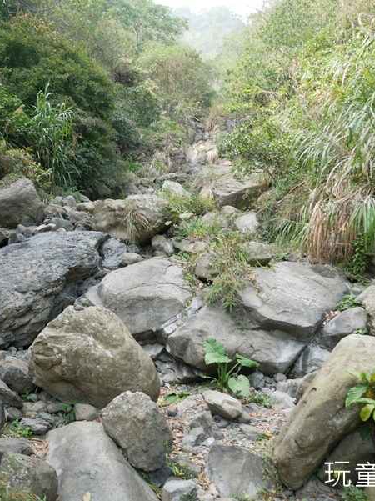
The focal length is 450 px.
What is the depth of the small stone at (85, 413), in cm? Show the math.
Opposite edges: (73, 412), (98, 412)
Real size: about 18.9 cm
Size in pixels = 98 - 73 = 25 px
Distance from the camera = focal length * real size / size in pixels = 450 * 18.9 / 25 = 340.2 cm
